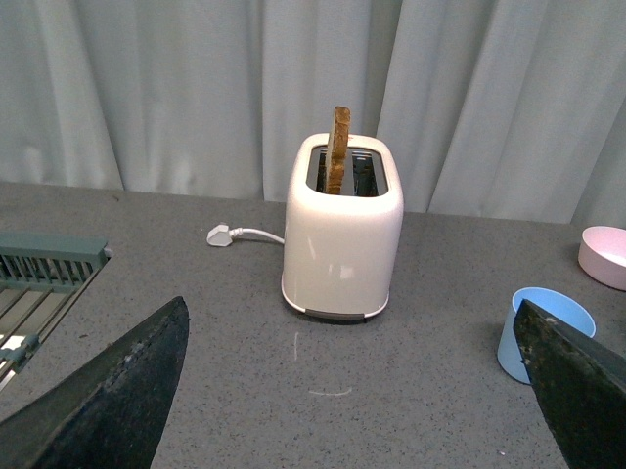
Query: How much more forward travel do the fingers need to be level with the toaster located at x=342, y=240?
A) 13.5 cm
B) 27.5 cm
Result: B)
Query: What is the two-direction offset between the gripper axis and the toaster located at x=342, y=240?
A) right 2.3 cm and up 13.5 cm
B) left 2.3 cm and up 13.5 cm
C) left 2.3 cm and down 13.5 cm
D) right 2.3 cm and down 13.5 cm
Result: D)
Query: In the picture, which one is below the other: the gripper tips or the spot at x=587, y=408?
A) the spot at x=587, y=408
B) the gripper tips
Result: A)
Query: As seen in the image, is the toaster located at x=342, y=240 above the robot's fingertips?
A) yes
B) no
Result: A)
